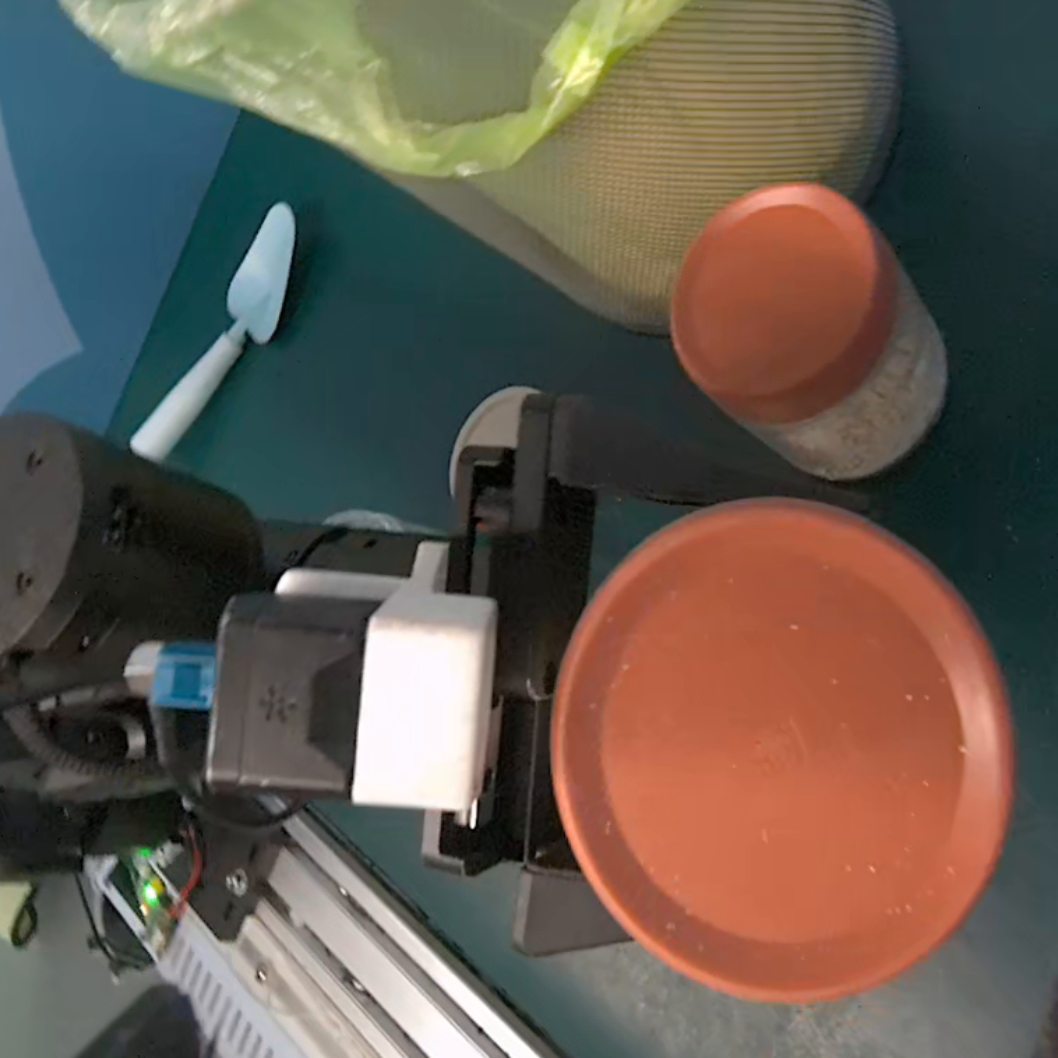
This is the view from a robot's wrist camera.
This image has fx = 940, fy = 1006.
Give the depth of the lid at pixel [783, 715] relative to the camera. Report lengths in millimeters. It's about 159 millimeters away.
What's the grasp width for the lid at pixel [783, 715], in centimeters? About 7.6 centimeters, judging by the image.
